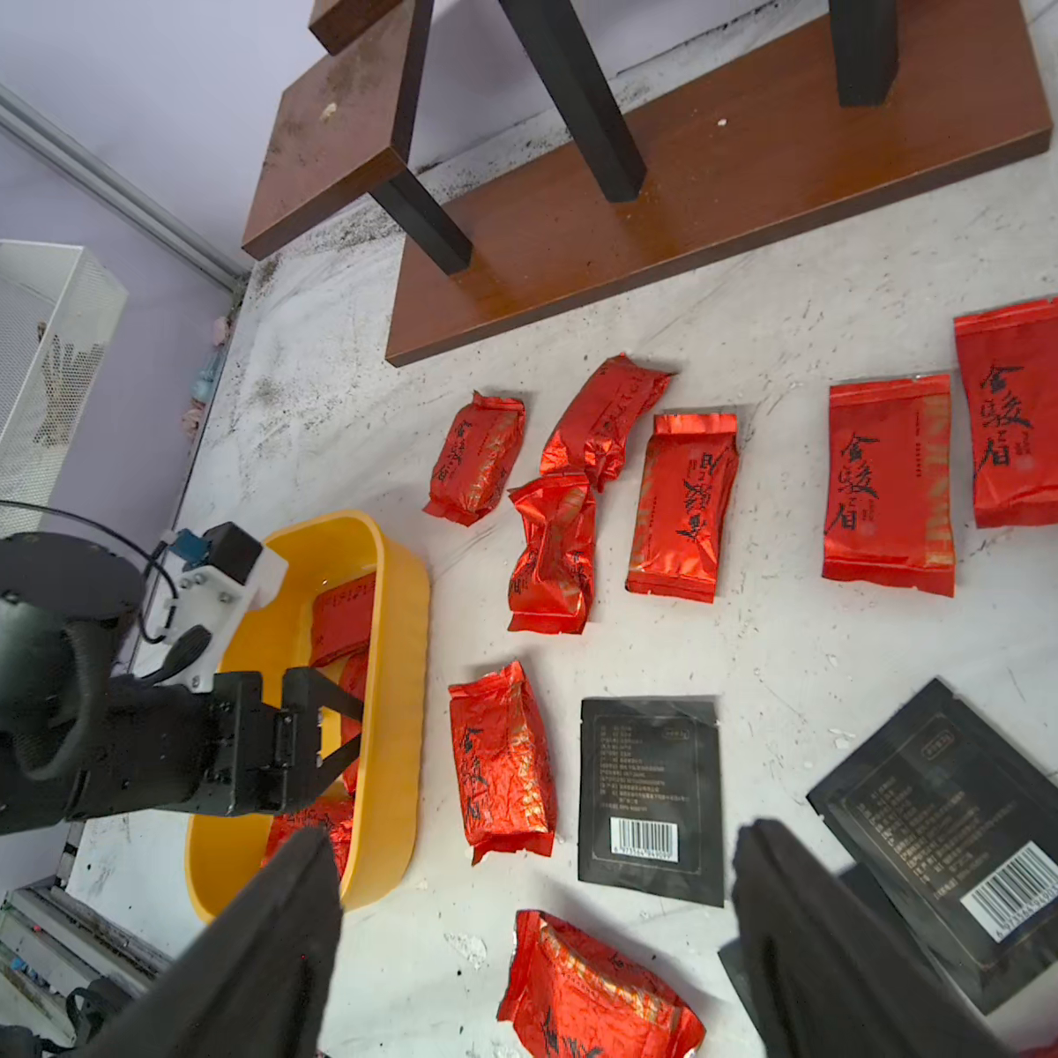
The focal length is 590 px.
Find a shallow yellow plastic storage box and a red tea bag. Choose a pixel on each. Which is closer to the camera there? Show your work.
Shallow yellow plastic storage box: at (332, 548), depth: about 46.8 cm
Red tea bag: at (691, 453), depth: about 35.0 cm
Depths: 35.0 < 46.8
Answer: red tea bag
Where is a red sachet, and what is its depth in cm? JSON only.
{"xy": [1031, 350], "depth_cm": 27.8}
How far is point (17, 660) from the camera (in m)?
0.218
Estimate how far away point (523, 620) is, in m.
0.381
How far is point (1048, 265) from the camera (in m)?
0.297
